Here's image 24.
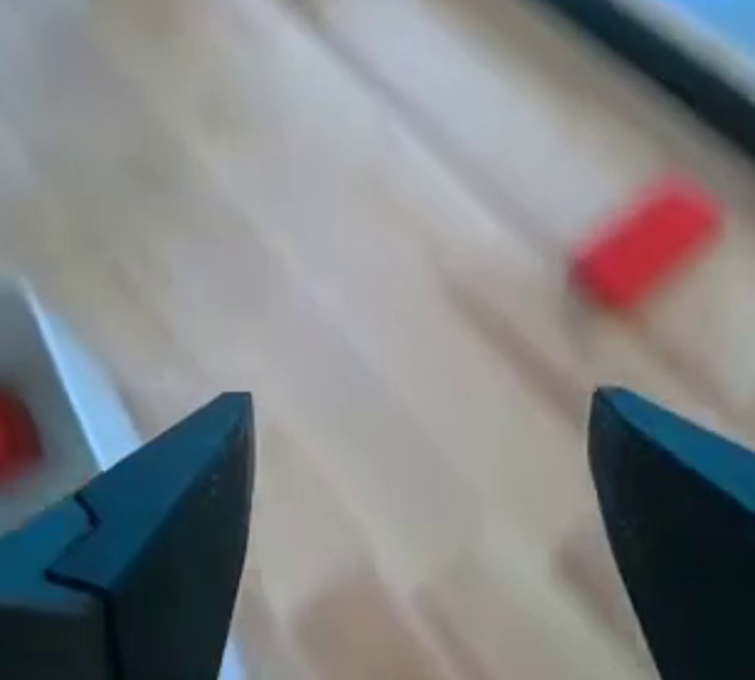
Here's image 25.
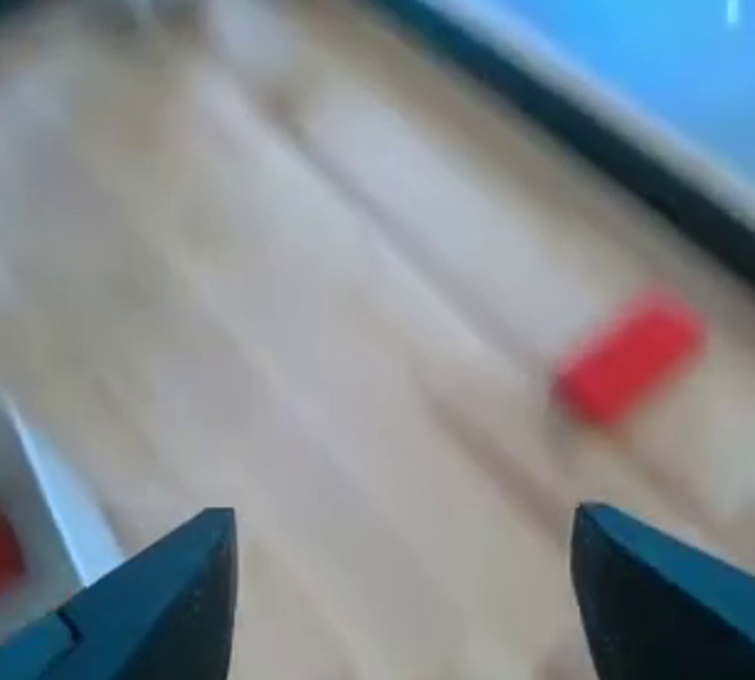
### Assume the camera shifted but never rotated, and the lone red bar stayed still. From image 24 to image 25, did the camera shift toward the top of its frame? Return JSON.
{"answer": "yes"}

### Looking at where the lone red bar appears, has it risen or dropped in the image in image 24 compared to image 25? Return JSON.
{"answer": "risen"}

